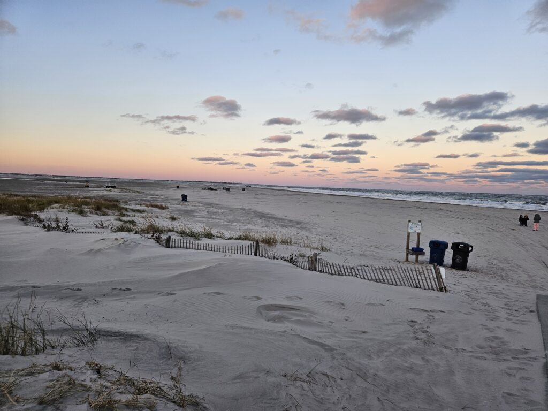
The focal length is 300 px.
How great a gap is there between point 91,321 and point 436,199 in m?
79.2

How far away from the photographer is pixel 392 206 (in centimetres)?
4462

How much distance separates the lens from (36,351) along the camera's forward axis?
9.59ft

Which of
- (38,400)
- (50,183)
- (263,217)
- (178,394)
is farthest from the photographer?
(50,183)

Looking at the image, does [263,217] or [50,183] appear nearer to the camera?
[263,217]

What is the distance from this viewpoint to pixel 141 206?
2573cm

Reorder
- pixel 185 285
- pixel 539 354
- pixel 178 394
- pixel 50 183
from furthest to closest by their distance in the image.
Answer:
pixel 50 183, pixel 185 285, pixel 539 354, pixel 178 394

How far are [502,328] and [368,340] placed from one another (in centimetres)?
285

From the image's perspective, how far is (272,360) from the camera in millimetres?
3635

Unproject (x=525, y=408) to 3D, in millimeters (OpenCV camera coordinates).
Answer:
(2774, 2237, 3326)

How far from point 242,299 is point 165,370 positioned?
2634mm

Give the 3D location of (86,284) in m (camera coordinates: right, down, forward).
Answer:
(-3.85, 1.63, 6.20)

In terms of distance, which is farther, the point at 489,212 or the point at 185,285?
the point at 489,212

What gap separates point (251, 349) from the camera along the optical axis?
3.87 m

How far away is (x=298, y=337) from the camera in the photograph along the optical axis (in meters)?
4.35

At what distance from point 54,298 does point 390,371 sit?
5.63m

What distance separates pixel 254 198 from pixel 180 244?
41.4m

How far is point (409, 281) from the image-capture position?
7930mm

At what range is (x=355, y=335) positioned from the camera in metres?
4.76

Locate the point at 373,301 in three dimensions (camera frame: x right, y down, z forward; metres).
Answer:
(2.12, 2.04, 6.39)

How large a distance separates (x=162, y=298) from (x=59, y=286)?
2.24 m

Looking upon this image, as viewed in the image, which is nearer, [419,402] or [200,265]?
[419,402]

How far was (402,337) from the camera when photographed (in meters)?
4.83
